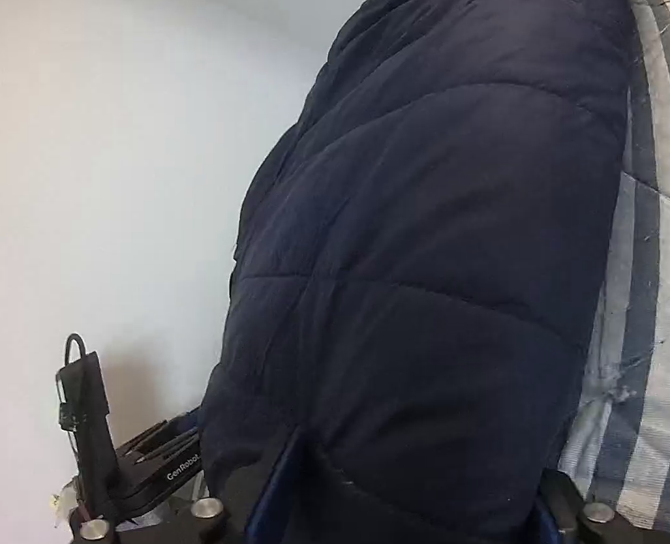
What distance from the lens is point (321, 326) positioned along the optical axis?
117 millimetres

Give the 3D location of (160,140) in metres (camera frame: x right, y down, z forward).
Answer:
(-0.186, -0.140, 0.383)

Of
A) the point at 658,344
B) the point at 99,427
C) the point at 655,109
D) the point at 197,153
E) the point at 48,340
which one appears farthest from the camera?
the point at 197,153

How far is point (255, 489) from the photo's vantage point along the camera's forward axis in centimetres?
8.1

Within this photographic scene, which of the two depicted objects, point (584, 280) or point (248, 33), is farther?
point (248, 33)

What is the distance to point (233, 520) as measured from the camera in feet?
0.232

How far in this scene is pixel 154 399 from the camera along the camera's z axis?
1.209 feet

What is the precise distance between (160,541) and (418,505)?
2.26 inches

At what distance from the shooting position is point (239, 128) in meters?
0.423

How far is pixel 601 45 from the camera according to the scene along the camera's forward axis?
0.091m

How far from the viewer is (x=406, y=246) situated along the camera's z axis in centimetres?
10.0

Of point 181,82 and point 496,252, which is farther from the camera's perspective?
point 181,82

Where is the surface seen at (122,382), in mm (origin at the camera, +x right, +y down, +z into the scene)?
(-217, 102, 355)

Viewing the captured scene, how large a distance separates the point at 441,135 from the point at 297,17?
18.58 inches

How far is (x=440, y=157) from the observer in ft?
0.328

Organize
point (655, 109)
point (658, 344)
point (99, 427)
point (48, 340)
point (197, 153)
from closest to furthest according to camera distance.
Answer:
point (658, 344) → point (655, 109) → point (99, 427) → point (48, 340) → point (197, 153)

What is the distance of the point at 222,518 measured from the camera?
0.069 meters

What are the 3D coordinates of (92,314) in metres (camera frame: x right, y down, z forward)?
(-0.241, 0.034, 0.346)

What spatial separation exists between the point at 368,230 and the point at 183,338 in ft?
1.083

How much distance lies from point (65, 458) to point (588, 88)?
481 mm

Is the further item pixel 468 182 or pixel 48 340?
pixel 48 340

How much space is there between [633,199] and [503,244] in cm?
5.7

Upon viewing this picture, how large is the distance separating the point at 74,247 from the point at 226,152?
0.187 meters
